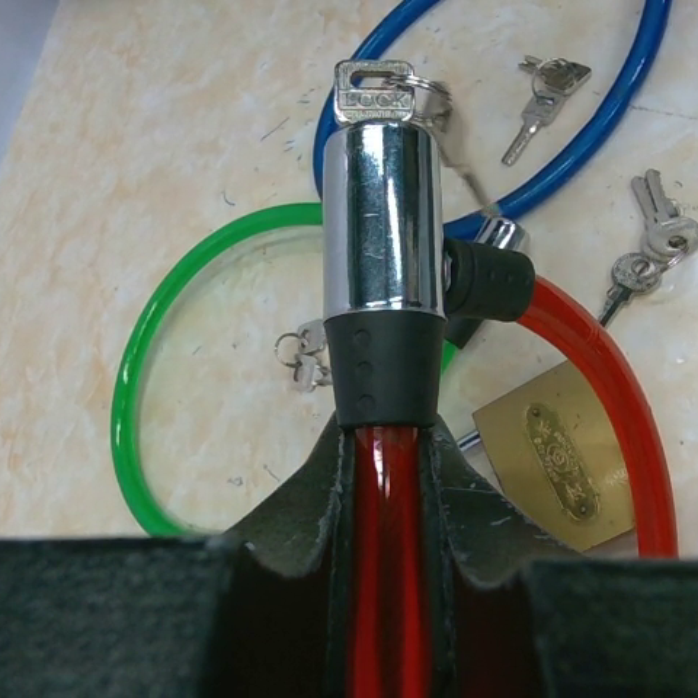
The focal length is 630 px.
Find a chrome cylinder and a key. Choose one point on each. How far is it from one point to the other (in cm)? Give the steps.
Chrome cylinder: at (380, 170), depth ≈ 12.0 cm
Key: at (637, 272), depth ≈ 25.1 cm
Offset across the image ≈ 10.1 cm
Depth offset = 25.1 - 12.0 = 13.1 cm
Straight-line distance = √(offset across the image² + depth offset²) = √(10.1² + 13.1²) = 16.5 cm
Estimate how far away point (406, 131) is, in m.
0.122
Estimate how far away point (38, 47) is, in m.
0.690
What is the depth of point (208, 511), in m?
0.330
